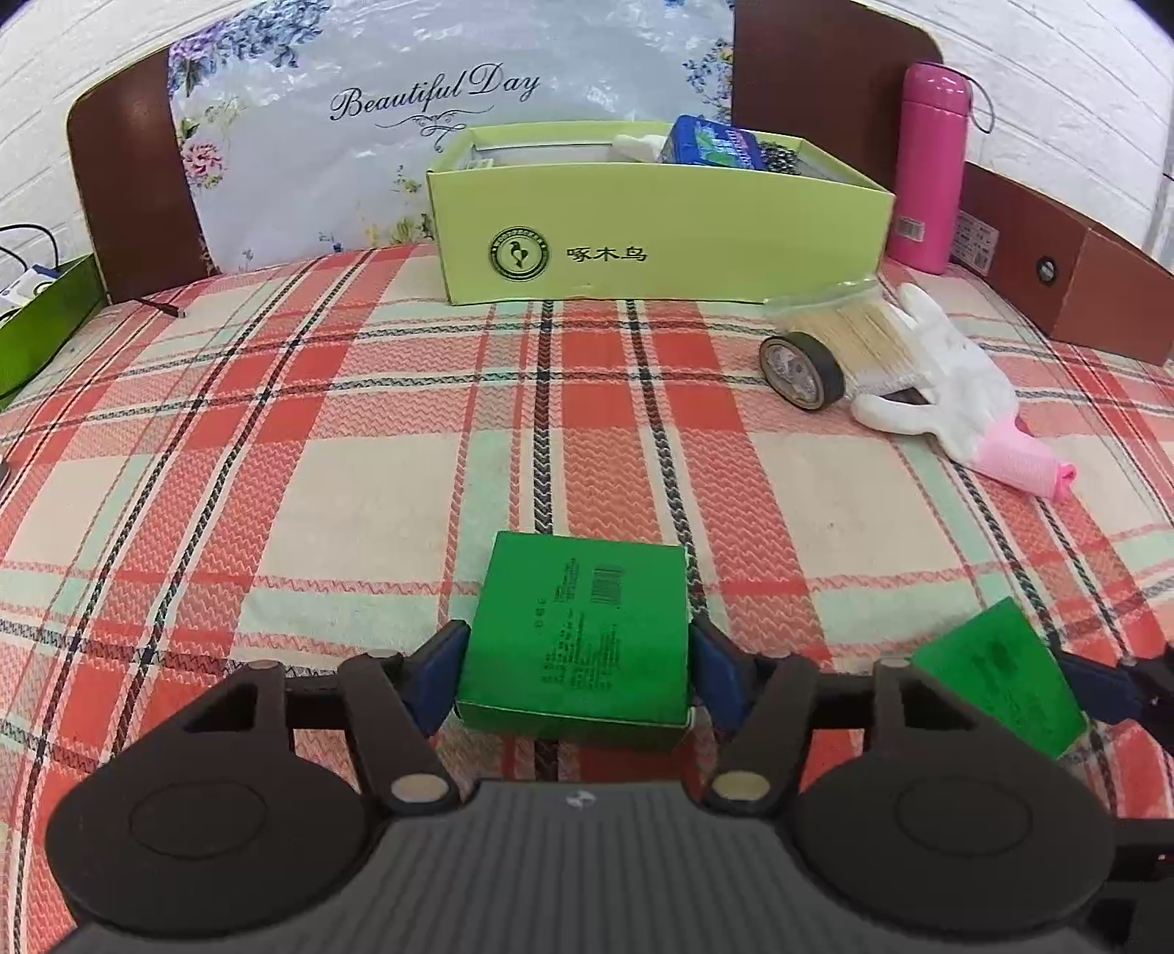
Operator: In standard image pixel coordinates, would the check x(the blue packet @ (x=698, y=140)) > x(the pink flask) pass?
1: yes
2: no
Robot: 2
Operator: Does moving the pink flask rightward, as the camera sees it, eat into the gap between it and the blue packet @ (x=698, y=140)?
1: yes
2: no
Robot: 2
